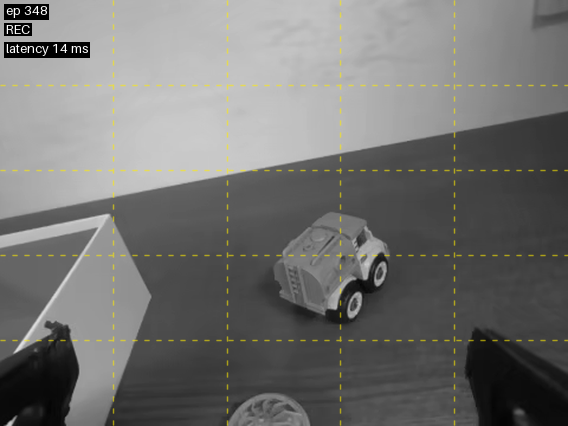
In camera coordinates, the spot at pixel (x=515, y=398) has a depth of 0.080 m.
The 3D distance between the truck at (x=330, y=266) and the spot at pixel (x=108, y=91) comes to 0.473 m.
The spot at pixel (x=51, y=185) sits 0.641 m from the camera.
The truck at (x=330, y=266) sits 0.285 m from the camera.
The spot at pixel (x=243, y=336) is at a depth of 0.322 m.
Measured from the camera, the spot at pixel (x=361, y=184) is 0.513 m away.
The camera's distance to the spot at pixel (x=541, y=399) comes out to 0.073 m.
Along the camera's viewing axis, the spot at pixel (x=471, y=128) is 0.605 m out.
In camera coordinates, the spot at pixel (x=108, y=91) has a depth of 0.570 m.
